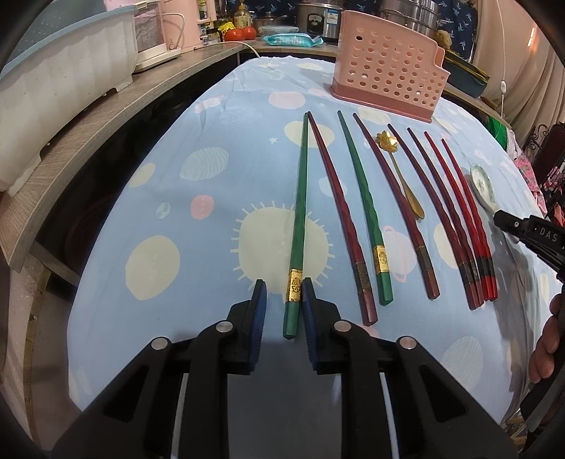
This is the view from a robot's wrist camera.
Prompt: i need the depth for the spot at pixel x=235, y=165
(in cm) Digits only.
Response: 18.1

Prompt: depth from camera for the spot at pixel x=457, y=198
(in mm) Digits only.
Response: 173

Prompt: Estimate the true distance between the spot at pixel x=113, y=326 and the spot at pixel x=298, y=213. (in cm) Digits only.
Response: 15.6

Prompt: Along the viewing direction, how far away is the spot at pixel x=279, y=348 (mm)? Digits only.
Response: 105

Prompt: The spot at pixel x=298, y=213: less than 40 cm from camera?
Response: yes

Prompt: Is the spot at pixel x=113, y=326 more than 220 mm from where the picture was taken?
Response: no

